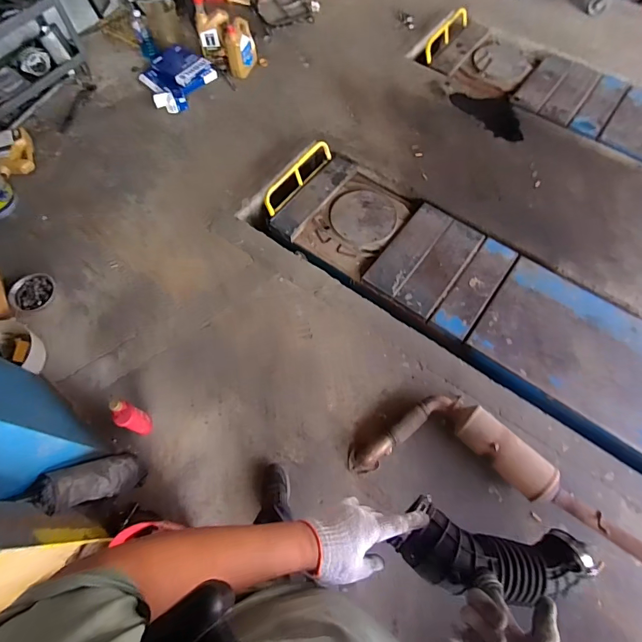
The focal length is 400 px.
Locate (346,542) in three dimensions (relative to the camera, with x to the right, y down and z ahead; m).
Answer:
(0.035, 0.300, 0.545)

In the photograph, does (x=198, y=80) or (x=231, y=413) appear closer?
(x=231, y=413)

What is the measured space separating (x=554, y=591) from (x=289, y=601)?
43.7cm

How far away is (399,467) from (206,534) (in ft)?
4.027

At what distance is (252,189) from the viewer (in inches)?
84.67

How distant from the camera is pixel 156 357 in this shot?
1732 mm

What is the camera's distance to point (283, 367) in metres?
1.744

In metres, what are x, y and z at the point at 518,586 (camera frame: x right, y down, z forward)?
(0.298, 0.402, 0.608)

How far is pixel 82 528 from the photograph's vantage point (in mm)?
1305

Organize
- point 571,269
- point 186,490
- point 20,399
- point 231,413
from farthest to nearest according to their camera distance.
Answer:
1. point 571,269
2. point 231,413
3. point 186,490
4. point 20,399

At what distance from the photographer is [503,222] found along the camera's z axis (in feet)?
6.950

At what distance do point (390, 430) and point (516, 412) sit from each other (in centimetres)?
53.2

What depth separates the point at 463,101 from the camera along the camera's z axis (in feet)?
8.129

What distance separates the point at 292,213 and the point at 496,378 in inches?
49.69

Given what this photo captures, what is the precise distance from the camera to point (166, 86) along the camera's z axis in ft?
8.043

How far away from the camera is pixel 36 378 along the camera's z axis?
1632 millimetres

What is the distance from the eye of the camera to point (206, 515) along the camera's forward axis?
148.6 centimetres

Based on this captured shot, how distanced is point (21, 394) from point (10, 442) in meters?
0.383

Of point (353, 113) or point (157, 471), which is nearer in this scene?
point (157, 471)

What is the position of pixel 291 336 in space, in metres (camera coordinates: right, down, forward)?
(-0.132, 0.070, 1.788)

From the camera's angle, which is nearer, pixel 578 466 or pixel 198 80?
pixel 578 466

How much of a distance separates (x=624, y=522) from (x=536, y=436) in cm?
49.1

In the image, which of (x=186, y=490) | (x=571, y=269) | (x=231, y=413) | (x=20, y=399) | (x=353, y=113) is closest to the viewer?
(x=20, y=399)
